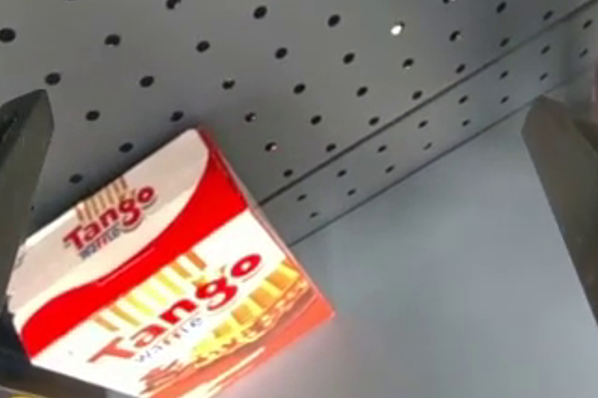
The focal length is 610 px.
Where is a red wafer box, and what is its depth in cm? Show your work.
Location: (166, 281)
Edge pixels: (45, 368), (263, 220)
Apparent span = sqrt((263 - 45)^2 + (368 - 220)^2) = 263 px
Physical span: about 10.0 cm
Depth = focal length * physical span / apparent span = 610 * 10.0 / 263 = 23.2 cm
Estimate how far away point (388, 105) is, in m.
0.30
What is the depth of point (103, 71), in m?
0.22
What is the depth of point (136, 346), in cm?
25.1
